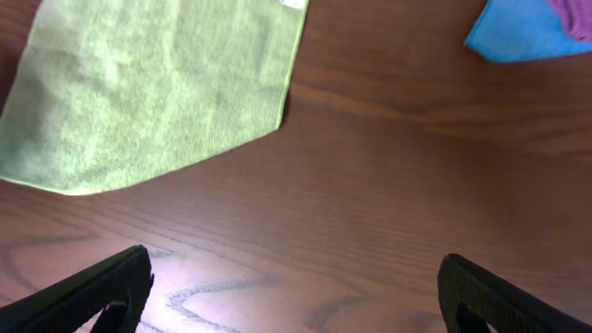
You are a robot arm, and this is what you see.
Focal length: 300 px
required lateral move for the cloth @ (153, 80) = left
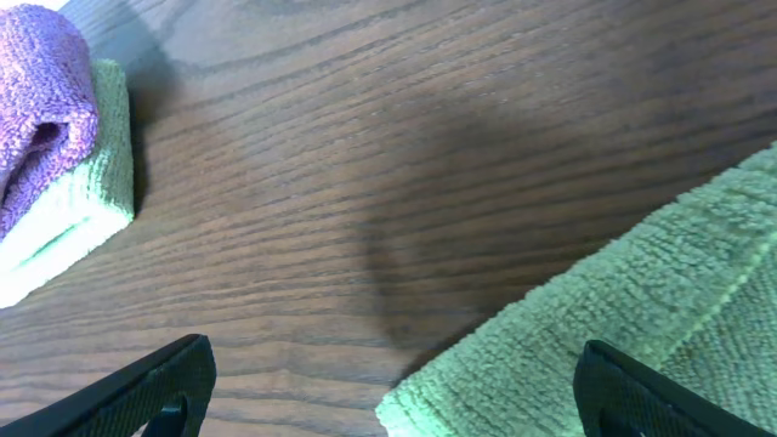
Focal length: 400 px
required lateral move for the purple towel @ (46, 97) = left
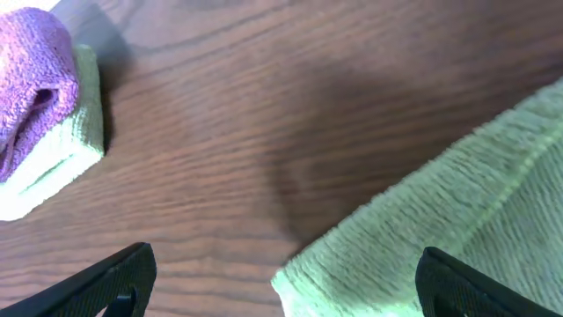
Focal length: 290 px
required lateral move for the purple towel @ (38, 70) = left
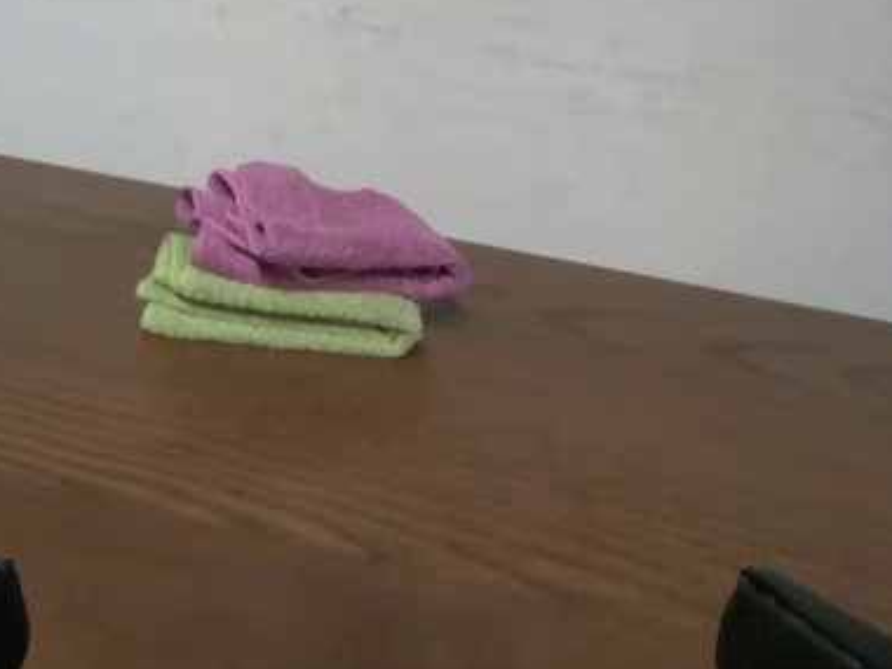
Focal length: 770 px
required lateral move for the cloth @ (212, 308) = left
